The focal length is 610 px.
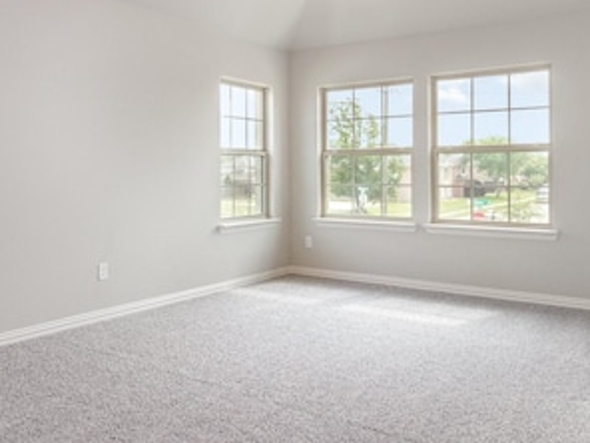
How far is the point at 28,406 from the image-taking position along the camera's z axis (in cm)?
302

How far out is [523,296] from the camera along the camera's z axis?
5.64 metres

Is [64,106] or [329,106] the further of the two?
[329,106]

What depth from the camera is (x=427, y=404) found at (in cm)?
323

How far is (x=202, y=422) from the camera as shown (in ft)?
9.56

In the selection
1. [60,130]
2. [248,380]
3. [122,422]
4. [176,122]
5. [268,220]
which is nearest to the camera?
[122,422]

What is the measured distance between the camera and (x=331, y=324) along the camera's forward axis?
15.5 ft

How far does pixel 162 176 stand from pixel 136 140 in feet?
1.38

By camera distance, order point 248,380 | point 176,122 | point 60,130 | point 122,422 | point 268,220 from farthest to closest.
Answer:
point 268,220 → point 176,122 → point 60,130 → point 248,380 → point 122,422

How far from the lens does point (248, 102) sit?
248 inches

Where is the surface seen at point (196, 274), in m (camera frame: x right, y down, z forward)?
(-0.93, 0.48, 5.59)

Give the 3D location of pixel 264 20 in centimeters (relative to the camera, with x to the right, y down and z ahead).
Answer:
(-32, -198, 584)

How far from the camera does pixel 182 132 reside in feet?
17.5

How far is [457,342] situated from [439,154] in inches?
87.3

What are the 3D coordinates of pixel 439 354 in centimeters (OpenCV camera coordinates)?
(90, 83, 406)

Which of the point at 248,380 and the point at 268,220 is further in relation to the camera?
the point at 268,220

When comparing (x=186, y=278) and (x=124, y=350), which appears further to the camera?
(x=186, y=278)

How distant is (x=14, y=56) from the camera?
3.93 metres

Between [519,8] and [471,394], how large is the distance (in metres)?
3.51

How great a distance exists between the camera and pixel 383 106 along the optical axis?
6.27m

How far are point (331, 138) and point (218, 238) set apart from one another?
1741 millimetres

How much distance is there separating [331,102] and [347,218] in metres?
1.27

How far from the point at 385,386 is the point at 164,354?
1406 mm
